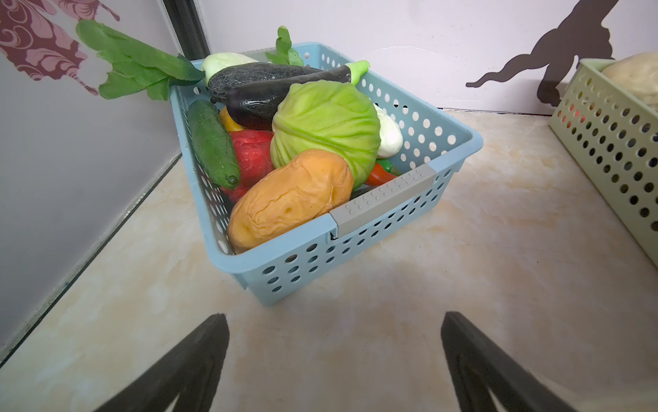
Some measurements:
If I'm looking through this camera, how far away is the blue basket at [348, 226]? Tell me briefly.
Estimated at 13.6 cm.
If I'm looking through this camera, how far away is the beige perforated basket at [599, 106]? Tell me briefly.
Estimated at 27.0 cm.
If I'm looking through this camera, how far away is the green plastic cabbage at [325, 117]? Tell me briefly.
Estimated at 17.6 cm.
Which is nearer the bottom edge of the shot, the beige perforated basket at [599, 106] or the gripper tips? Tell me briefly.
The gripper tips are closer to the bottom edge than the beige perforated basket at [599, 106].
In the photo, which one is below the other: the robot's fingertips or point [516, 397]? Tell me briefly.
Point [516, 397] appears below the robot's fingertips in the photo.
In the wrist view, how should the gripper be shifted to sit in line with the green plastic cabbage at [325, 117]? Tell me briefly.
0.3 cm left and 5.9 cm up, roughly.
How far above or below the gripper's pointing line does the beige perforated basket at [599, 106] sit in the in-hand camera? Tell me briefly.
You need 5.5 cm up.
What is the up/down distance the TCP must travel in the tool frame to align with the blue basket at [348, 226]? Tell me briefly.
Move 1.2 cm up.
